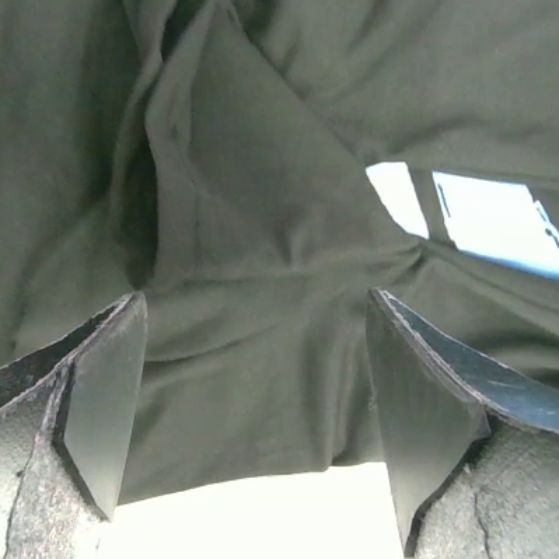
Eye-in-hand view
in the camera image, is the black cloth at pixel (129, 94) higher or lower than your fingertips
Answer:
higher
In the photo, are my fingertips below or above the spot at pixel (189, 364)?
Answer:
above
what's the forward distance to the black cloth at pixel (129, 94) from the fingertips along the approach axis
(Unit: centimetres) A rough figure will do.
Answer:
7 centimetres
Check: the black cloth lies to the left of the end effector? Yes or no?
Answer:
yes
